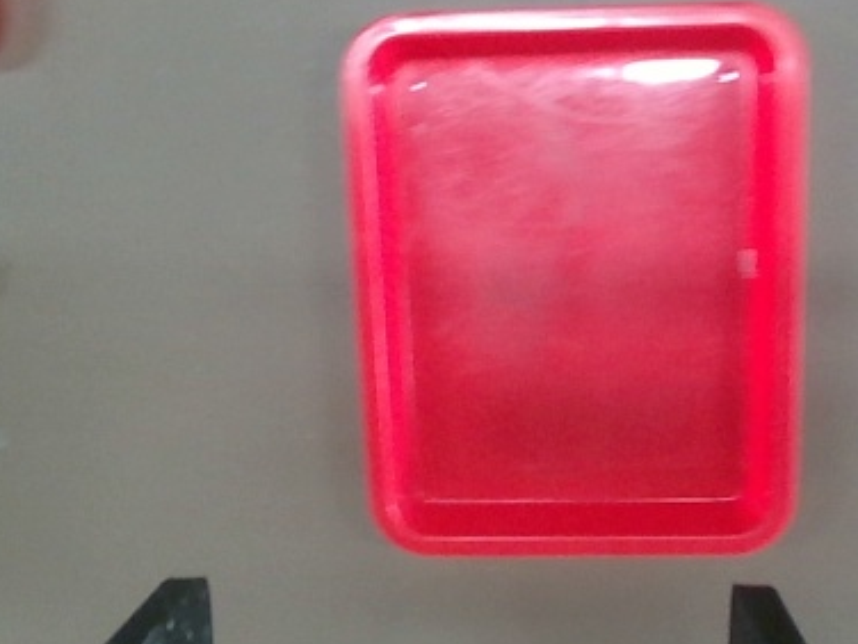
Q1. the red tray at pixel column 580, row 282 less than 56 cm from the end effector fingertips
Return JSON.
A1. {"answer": true}

